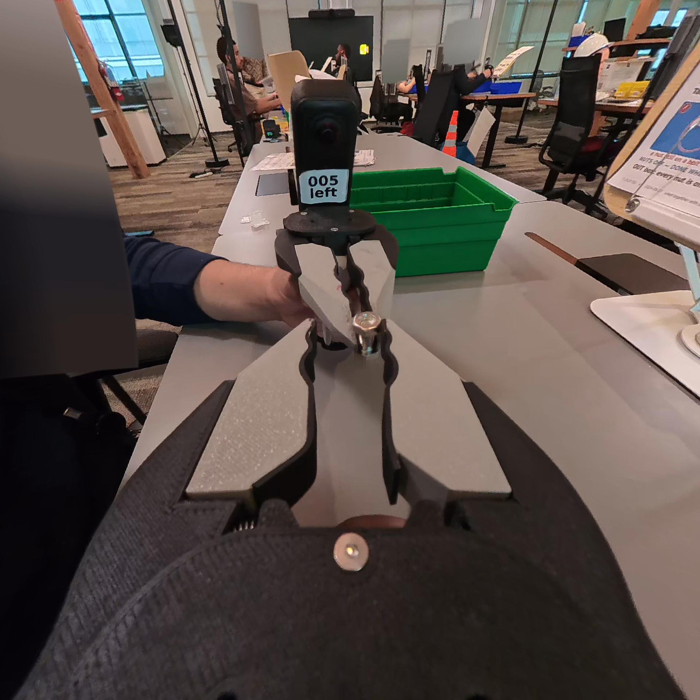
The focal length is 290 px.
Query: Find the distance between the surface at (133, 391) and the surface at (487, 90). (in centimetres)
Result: approximately 481.5 cm
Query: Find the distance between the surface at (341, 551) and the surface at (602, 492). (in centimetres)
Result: approximately 25.6 cm
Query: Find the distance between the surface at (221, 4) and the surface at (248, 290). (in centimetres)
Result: approximately 202.5 cm
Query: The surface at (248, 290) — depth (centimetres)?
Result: approximately 32.2 cm
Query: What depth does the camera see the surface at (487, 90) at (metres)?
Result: approximately 3.569 m
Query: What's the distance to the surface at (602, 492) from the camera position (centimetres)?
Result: approximately 21.4 cm
